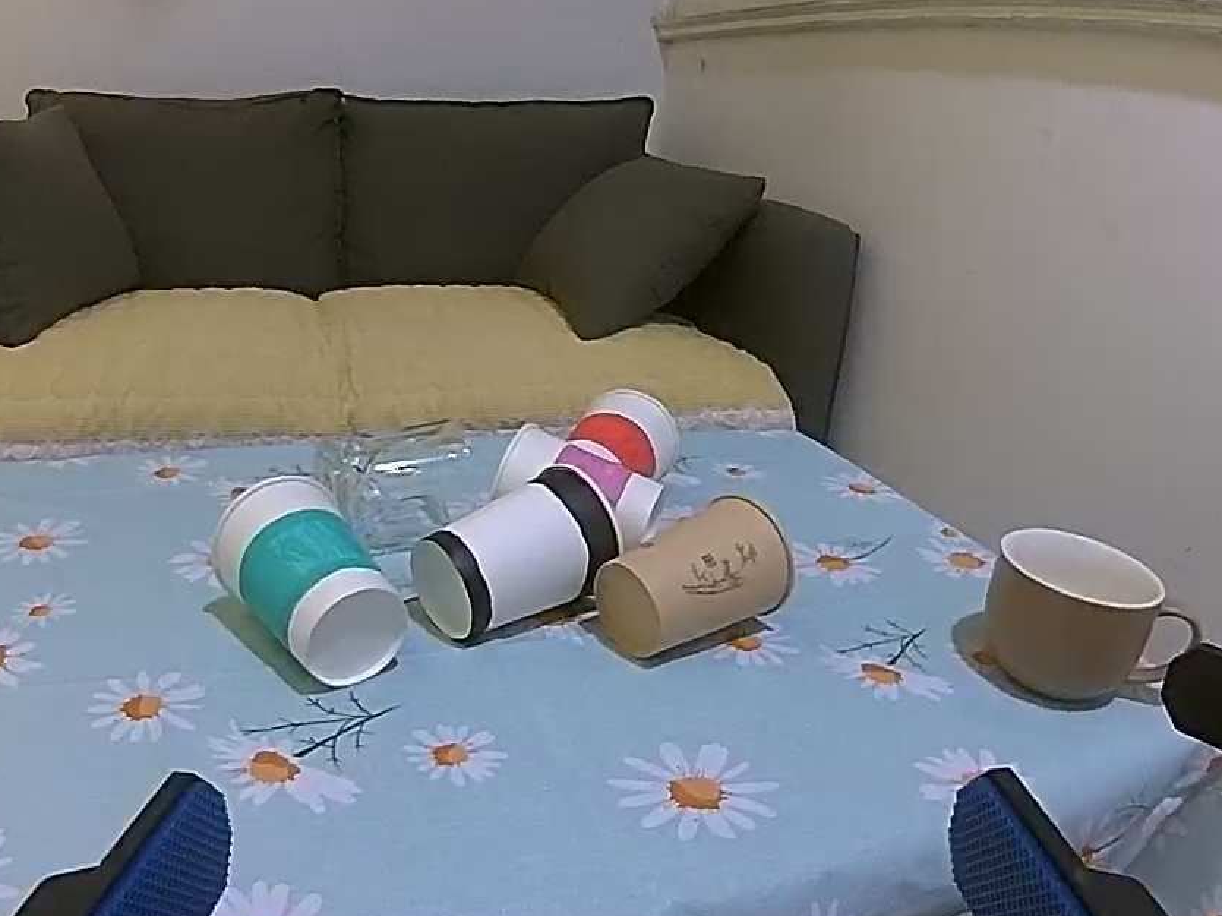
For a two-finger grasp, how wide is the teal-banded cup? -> ~60 millimeters
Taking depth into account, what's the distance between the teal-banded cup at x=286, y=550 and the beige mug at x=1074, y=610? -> ~390 millimeters
